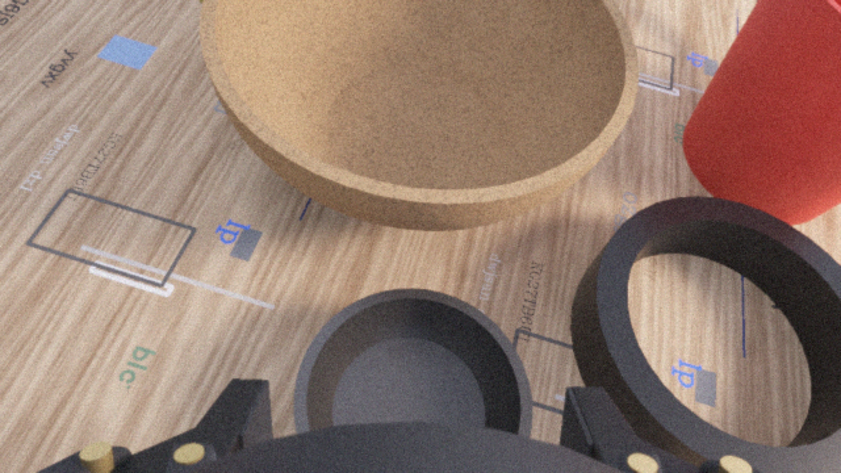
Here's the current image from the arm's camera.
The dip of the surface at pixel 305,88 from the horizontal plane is 38°.
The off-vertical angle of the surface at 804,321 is 0°.
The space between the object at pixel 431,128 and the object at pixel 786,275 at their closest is 2.4cm.
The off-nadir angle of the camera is 32°.
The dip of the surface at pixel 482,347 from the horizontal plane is 65°.
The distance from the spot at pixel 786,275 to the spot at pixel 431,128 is 14.0cm.
